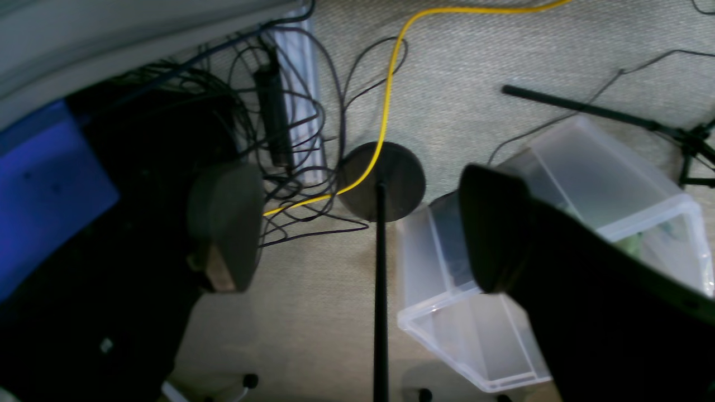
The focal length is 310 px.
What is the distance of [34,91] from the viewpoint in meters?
0.119

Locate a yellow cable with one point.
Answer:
[388,95]

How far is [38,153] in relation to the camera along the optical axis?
0.107 meters

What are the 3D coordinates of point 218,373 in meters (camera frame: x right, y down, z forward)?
(-0.673, 0.830, 1.466)

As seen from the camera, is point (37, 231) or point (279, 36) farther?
point (279, 36)

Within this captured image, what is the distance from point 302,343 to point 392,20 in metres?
1.176

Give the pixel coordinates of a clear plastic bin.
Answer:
(596, 180)

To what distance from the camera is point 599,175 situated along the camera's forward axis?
1.623 feet

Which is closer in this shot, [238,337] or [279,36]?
[279,36]

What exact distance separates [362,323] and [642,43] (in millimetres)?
1068

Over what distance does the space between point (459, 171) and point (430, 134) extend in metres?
0.120

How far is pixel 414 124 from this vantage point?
25.96 inches

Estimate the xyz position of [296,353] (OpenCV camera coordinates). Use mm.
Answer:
(-261, 651, 1306)

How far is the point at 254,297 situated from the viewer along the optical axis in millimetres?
1077

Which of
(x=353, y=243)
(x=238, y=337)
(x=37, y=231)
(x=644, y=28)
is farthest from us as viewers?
(x=238, y=337)

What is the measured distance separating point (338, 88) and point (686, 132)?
2.381 ft

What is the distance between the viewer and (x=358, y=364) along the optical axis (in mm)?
1323

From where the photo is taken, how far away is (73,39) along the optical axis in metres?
0.133

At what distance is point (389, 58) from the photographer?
585mm
